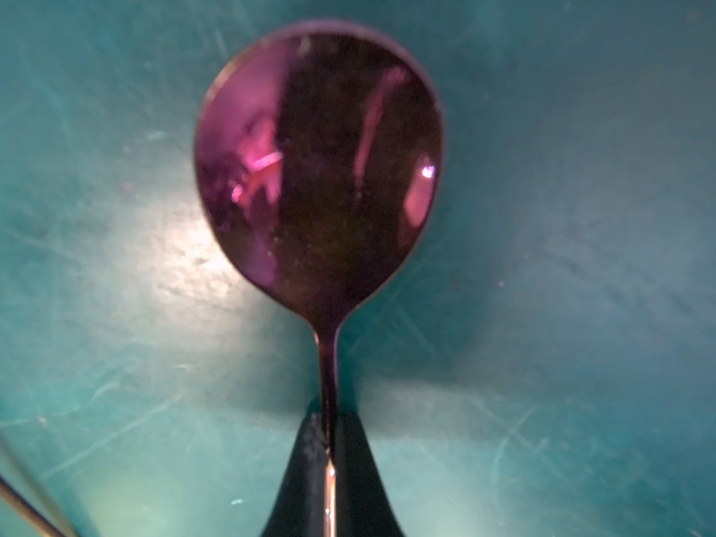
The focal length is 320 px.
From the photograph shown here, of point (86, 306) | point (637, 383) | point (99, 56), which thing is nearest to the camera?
point (99, 56)

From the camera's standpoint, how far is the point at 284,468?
10.2 centimetres

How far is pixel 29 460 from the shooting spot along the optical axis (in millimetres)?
95

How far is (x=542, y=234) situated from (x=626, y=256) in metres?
0.020

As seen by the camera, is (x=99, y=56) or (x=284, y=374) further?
(x=284, y=374)

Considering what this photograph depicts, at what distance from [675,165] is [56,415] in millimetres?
166

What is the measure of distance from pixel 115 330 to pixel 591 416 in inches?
5.18

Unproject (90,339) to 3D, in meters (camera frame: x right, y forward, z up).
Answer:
(-0.072, 0.077, -0.018)

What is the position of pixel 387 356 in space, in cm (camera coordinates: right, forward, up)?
(0.7, 8.5, -2.2)

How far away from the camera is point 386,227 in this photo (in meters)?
0.068

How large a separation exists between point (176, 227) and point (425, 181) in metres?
0.055

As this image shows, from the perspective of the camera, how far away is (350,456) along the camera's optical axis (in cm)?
7.6

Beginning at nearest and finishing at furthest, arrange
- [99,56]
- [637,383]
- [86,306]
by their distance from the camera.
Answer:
[99,56] < [86,306] < [637,383]

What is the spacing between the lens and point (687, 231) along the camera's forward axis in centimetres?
7.6

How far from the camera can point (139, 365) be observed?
0.267 feet

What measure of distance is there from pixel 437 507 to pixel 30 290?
137mm

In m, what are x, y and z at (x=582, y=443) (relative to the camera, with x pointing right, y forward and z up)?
(0.065, 0.103, -0.048)

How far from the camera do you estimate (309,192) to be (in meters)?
0.063

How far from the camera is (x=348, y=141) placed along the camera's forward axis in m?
0.061

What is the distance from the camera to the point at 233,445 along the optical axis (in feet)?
0.316

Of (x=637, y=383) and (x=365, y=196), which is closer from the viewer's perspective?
(x=365, y=196)

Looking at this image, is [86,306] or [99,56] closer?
[99,56]

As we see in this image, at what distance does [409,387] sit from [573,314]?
43mm
